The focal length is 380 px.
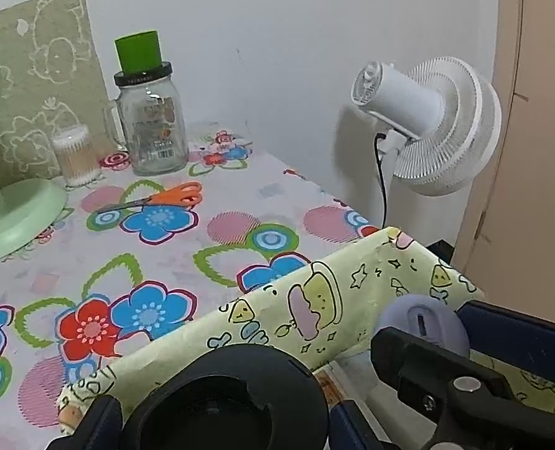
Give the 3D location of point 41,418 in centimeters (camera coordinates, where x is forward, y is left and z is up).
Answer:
(20.4, 16.4, -13.0)

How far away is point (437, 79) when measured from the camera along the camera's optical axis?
66.2 centimetres

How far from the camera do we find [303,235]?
36.7 centimetres

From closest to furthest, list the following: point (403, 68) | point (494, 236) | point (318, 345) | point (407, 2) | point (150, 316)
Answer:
1. point (318, 345)
2. point (150, 316)
3. point (407, 2)
4. point (403, 68)
5. point (494, 236)

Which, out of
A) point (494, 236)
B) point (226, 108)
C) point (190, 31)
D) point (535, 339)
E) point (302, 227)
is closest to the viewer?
point (535, 339)

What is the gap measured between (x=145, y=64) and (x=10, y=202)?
0.249 metres

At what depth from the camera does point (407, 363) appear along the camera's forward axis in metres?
0.101

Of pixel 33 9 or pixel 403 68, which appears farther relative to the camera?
pixel 403 68

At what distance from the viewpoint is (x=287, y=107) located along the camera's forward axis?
0.715 m

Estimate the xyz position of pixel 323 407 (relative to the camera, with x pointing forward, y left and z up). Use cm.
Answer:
(11.0, -1.6, -5.7)

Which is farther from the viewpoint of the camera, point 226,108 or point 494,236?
point 494,236

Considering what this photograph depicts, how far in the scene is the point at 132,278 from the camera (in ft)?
1.055

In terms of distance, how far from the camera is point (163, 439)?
0.305 feet

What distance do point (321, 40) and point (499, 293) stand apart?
102.4 cm

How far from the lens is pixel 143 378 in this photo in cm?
14.2

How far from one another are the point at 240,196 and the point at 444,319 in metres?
0.317

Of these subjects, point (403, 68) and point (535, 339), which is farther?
point (403, 68)

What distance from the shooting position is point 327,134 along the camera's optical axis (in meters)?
0.803

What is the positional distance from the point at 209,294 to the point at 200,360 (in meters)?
0.184

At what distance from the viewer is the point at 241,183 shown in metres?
0.452

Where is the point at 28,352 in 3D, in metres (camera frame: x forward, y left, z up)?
(0.252, 0.203, -0.097)

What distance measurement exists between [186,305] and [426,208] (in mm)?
1099

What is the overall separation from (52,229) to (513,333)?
17.69 inches
